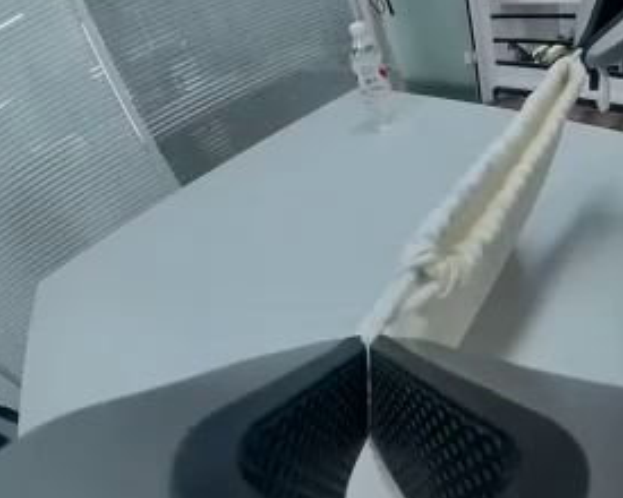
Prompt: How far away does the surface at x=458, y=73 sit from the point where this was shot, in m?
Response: About 1.98 meters

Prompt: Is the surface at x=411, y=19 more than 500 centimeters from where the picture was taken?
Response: No

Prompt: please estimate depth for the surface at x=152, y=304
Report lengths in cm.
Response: About 52 centimeters

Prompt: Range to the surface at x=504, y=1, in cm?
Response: About 170 centimeters

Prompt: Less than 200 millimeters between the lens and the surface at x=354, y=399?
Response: Yes

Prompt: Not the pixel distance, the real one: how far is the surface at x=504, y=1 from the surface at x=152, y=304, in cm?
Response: About 264 centimeters

